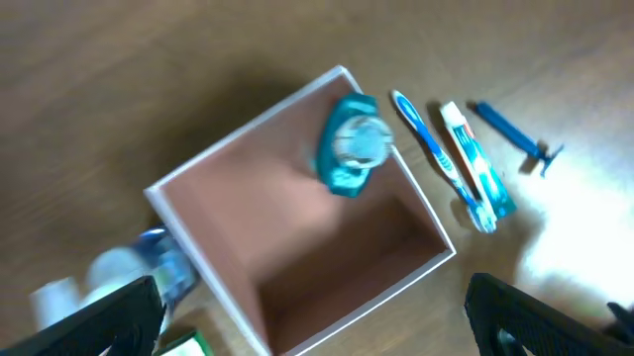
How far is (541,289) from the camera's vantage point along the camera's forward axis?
390 millimetres

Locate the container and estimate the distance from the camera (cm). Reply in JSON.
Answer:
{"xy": [296, 232], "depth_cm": 36.4}

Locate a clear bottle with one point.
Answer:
(130, 272)

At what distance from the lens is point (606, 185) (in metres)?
0.386

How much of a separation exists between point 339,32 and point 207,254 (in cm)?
27.0

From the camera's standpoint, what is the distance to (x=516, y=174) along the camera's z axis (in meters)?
0.378

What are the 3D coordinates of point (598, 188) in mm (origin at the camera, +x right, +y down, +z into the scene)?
(340, 12, 386)

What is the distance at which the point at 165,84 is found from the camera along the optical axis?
347mm

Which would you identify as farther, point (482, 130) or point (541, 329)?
point (482, 130)

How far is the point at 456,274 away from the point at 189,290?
30.8 cm

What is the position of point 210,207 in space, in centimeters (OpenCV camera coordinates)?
(-12.0, 3.2, 35.6)

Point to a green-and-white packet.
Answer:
(183, 343)

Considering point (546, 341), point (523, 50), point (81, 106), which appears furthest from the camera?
point (523, 50)

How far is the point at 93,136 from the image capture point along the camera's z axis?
346mm

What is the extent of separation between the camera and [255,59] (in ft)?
1.152

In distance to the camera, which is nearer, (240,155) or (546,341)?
(546,341)

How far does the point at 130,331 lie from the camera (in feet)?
0.264

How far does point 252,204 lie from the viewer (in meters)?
0.358

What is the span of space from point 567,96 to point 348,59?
0.264m

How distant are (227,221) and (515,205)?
1.085 ft

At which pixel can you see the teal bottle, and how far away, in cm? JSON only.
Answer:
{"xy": [349, 148], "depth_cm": 19.1}
